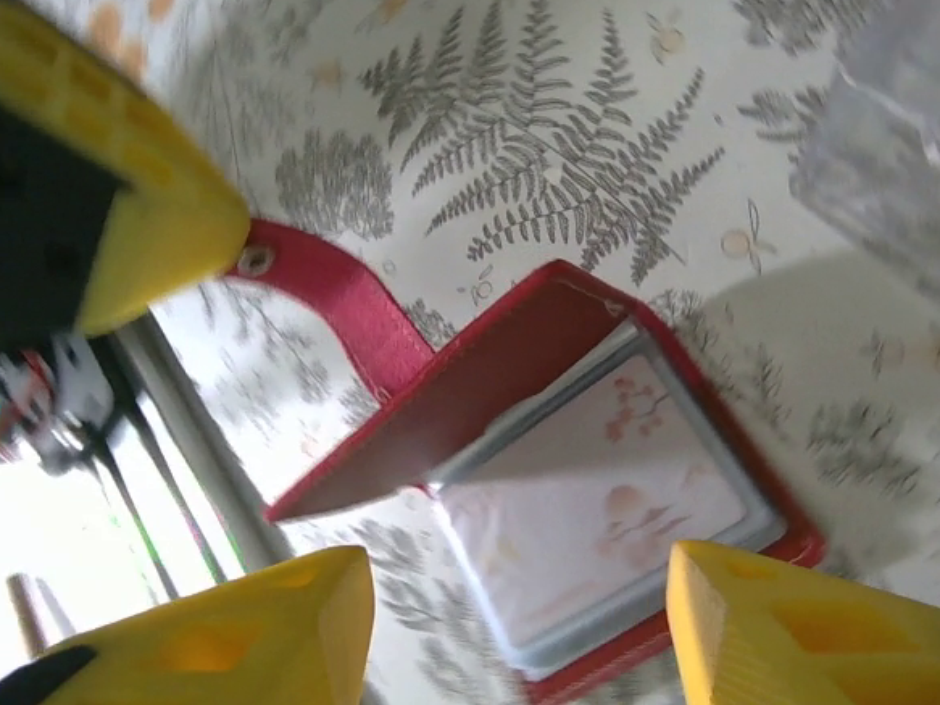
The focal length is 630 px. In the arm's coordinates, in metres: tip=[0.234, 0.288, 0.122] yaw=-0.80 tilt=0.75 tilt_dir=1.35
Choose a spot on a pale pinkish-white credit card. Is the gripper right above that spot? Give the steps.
Pale pinkish-white credit card: pixel (613, 504)
Where the gripper would land: (674, 505)
Gap right in the picture ≈ -0.018 m
Gap up in the picture ≈ 0.000 m
Picture right, in the arm's axes = (cos(yaw), sin(yaw)) = (cos(-0.80), sin(-0.80)) = (0.697, -0.717)
Picture up, in the arm's axes = (-sin(yaw), cos(yaw)) = (0.717, 0.697)
Move = gap right × picture right + gap up × picture up = -0.018 × (0.697, -0.717) + 0.000 × (0.717, 0.697) = (-0.013, 0.013) m
New position = tip + move = (0.234, 0.288) + (-0.013, 0.013) = (0.221, 0.301) m
Distance to move = √((-0.013)² + 0.013²) = 0.018 m
Lined up (within 0.02 m)? 0.018 < 0.02, so yes
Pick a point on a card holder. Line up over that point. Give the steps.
Card holder: pixel (476, 383)
Where the gripper would land: (674, 505)
Gap right in the picture ≈ -0.038 m
Gap up in the picture ≈ 0.034 m
Picture right, in the arm's axes = (cos(yaw), sin(yaw)) = (cos(-0.80), sin(-0.80)) = (0.697, -0.717)
Picture up, in the arm's axes = (-sin(yaw), cos(yaw)) = (0.717, 0.697)
Move = gap right × picture right + gap up × picture up = -0.038 × (0.697, -0.717) + 0.034 × (0.717, 0.697) = (-0.002, 0.051) m
New position = tip + move = (0.234, 0.288) + (-0.002, 0.051) = (0.232, 0.339) m
Distance to move = √((-0.002)² + 0.051²) = 0.051 m
Lined up before the move (within 0.02 m)? 0.051 ≥ 0.02, so no
